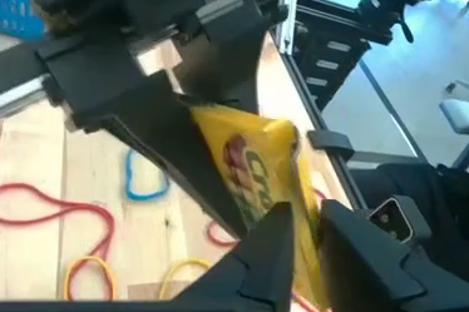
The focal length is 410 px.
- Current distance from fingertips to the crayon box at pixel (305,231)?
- The fingertips are 0.4 centimeters from the crayon box at pixel (305,231).
